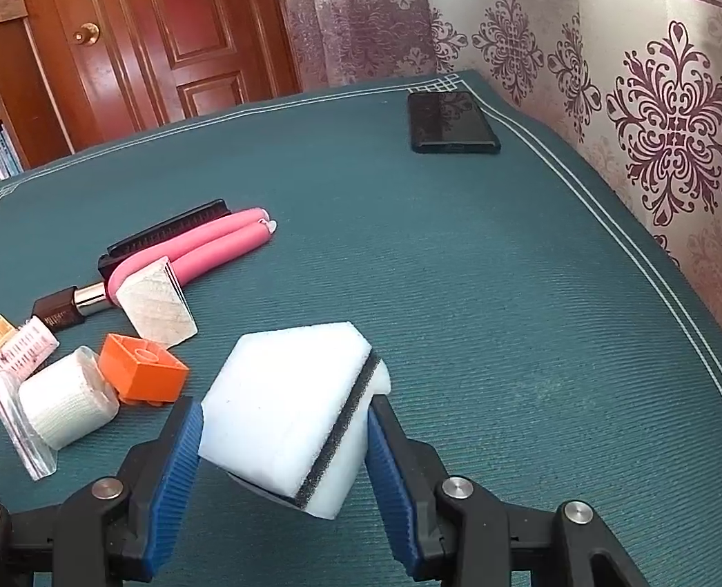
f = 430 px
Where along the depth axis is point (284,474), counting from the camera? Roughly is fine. 9 centimeters.
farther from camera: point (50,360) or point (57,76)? Point (57,76).
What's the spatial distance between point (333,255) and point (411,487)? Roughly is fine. 19 centimeters.
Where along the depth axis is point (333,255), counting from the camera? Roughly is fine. 26 centimeters.
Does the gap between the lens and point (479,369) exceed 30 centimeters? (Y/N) N.
